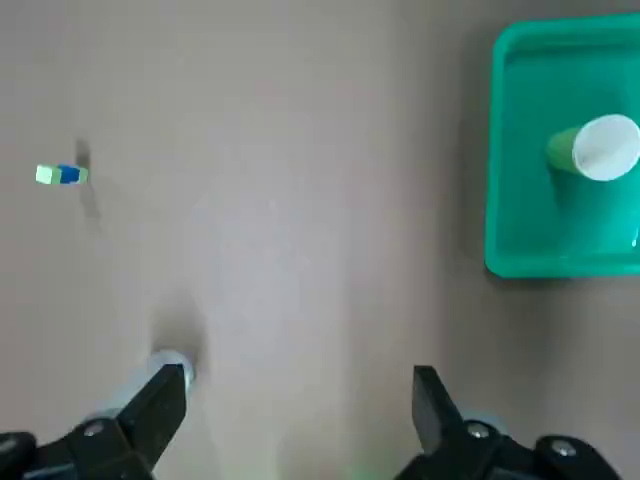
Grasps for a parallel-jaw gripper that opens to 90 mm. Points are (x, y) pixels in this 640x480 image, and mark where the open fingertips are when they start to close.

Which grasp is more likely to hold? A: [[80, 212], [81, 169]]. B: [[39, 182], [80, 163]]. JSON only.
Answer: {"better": "B", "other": "misses"}

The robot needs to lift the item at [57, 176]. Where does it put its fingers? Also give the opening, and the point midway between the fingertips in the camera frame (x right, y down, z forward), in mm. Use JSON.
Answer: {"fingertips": [[57, 161], [65, 186]], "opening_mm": 35, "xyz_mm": [-369, -101, 545]}

